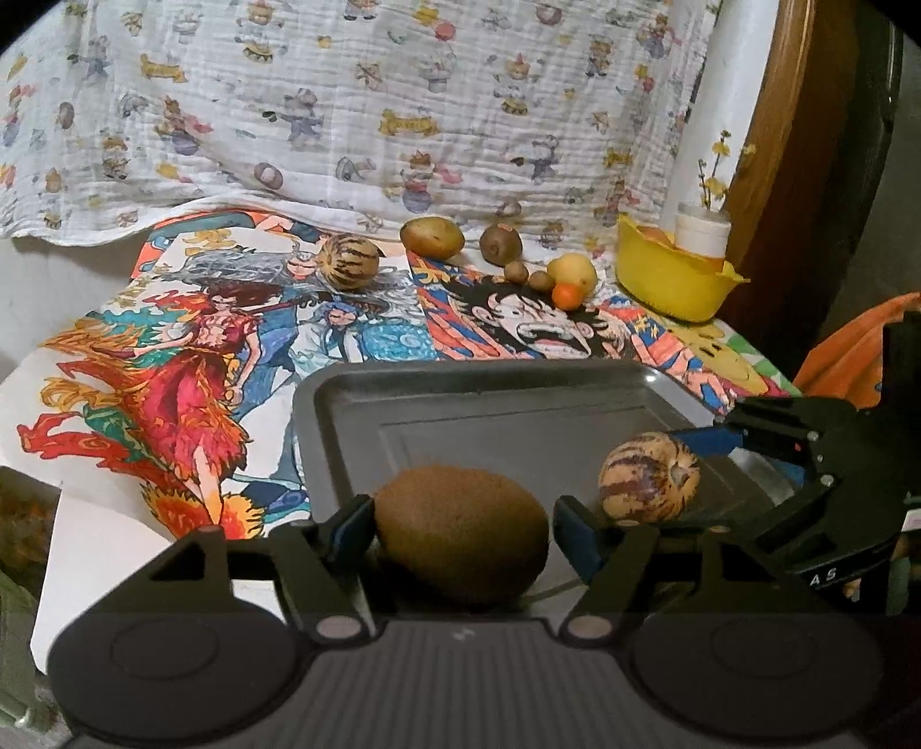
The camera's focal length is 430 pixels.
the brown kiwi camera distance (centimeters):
12.9
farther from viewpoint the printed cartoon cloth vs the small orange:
small orange
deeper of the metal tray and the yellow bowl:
yellow bowl
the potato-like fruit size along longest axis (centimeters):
7.4
